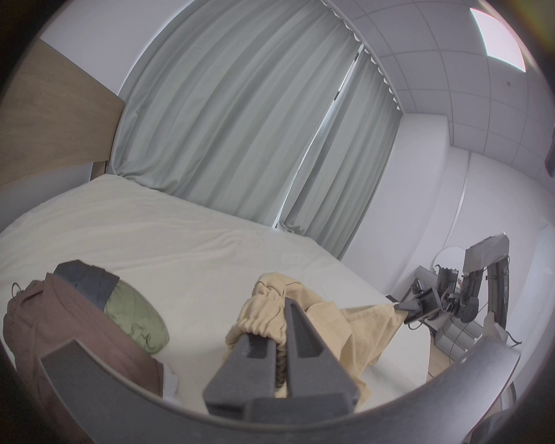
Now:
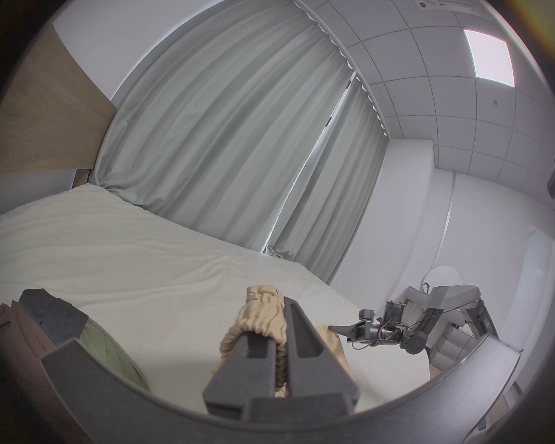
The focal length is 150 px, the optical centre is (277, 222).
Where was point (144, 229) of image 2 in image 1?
[163, 209]
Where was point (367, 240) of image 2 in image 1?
[379, 217]
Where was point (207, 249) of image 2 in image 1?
[222, 224]
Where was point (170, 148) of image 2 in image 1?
[181, 133]
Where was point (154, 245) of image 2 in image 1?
[173, 221]
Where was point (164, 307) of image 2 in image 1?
[185, 270]
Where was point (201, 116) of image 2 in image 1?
[207, 100]
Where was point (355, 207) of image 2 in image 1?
[367, 183]
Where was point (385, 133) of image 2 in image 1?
[398, 107]
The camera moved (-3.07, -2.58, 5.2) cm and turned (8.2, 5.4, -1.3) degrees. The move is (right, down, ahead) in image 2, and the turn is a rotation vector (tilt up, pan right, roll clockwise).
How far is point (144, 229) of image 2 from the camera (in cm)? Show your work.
In image 1: (163, 209)
Lens distortion: too large to triangulate
Depth ≈ 56.1 cm
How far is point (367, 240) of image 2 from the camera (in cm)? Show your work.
In image 1: (379, 217)
Lens distortion: too large to triangulate
Depth ≈ 196.2 cm
